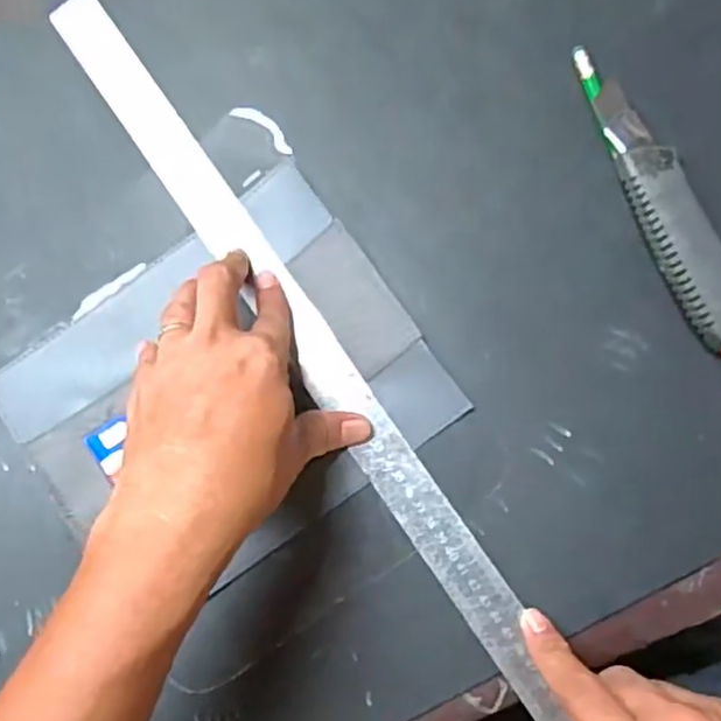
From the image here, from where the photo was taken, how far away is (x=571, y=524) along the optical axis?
0.38 metres

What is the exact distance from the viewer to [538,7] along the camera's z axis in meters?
0.45

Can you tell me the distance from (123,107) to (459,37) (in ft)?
0.65

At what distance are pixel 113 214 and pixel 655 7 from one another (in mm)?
322

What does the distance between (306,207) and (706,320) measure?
220 mm

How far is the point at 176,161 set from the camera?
44.8 centimetres

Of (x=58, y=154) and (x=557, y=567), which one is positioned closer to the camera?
(x=557, y=567)

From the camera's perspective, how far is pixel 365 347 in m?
0.41

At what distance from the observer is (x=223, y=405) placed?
31.9 centimetres

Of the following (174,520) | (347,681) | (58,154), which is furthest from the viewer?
(58,154)

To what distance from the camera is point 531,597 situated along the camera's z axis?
1.211ft

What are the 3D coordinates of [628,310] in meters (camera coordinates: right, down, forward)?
(0.140, -0.024, 0.395)

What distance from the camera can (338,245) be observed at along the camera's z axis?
42.0cm

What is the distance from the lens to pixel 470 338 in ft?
1.32

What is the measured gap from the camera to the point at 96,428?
41.6 centimetres

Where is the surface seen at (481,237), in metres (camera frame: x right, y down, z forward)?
(0.066, -0.065, 0.419)

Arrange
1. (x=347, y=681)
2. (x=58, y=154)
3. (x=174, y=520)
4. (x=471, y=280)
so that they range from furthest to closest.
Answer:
1. (x=58, y=154)
2. (x=471, y=280)
3. (x=347, y=681)
4. (x=174, y=520)

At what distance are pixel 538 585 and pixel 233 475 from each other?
0.576 feet

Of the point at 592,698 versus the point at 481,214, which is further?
the point at 481,214

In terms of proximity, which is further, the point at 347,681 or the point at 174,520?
the point at 347,681

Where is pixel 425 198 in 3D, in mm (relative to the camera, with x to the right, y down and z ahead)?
(36, -87, 426)

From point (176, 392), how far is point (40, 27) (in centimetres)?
28.7

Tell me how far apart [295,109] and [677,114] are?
0.682 ft
